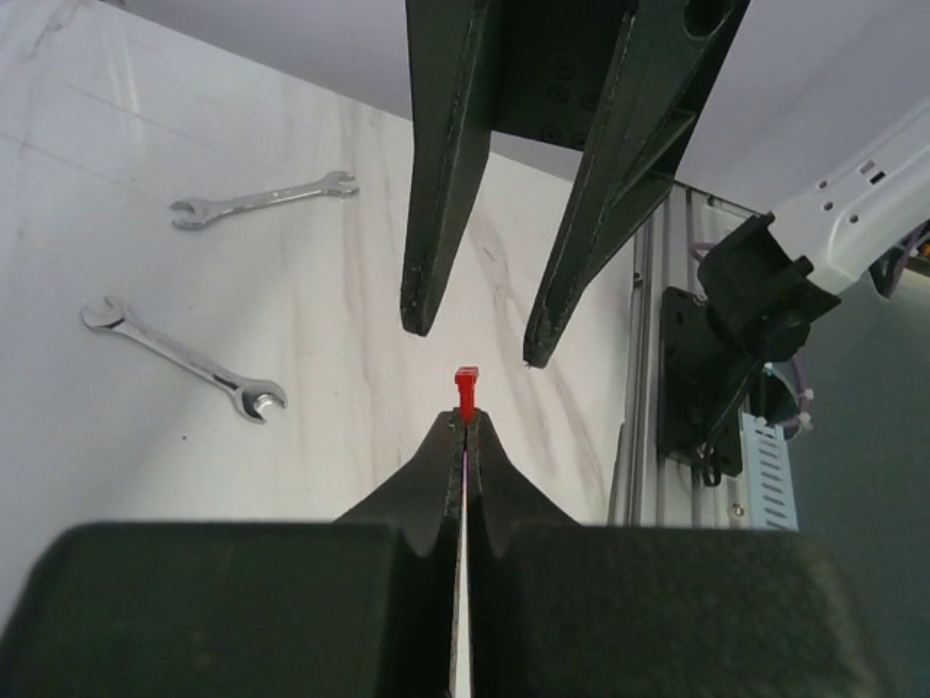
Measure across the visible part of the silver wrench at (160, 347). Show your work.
Physical size ≈ 14.8 cm
Edge pixels: (86, 307), (266, 404)
Size in the image = √((266 − 86)² + (404 − 307)²) = 204 px
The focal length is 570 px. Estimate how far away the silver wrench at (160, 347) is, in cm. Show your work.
Distance = focal length × physical size ÷ size in the image = 570 × 14.8 ÷ 204 = 41.4 cm
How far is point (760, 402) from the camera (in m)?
0.51
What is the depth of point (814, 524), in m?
0.45
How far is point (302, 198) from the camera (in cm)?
52.7
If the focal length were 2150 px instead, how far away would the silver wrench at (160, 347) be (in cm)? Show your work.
Distance = focal length × physical size ÷ size in the image = 2150 × 14.8 ÷ 204 = 156.0 cm
